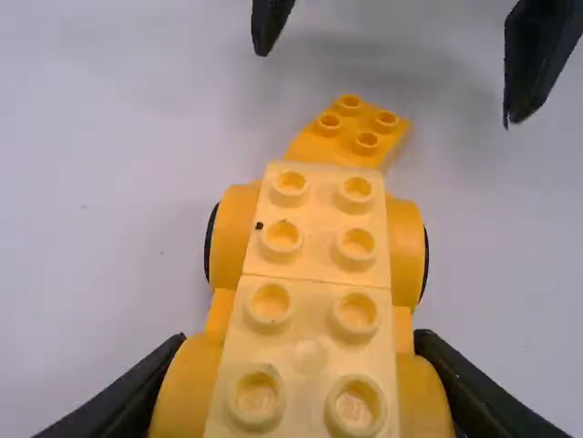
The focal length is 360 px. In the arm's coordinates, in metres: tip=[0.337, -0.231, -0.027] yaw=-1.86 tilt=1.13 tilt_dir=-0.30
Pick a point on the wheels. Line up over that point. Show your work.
Wheels: at (405, 242)
Going straight down, the gripper lands at: (301, 351)
Gap right in the picture ≈ 0.025 m
Gap up in the picture ≈ 0.020 m
Picture right, in the arm's axes = (cos(yaw), sin(yaw)) = (cos(-1.86), sin(-1.86)) = (-0.285, -0.958)
Picture up, in the arm's axes = (-sin(yaw), cos(yaw)) = (0.958, -0.285)
Move = gap right × picture right + gap up × picture up = 0.025 × (-0.285, -0.958) + 0.020 × (0.958, -0.285) = (0.012, -0.030) m
Target = tip + move = (0.337, -0.231) + (0.012, -0.030) = (0.349, -0.261) m
Length of the move = √(0.012² + (-0.030)²) = 0.032 m
Lined up before moving (within 0.02 m)? 0.032 ≥ 0.02, so no
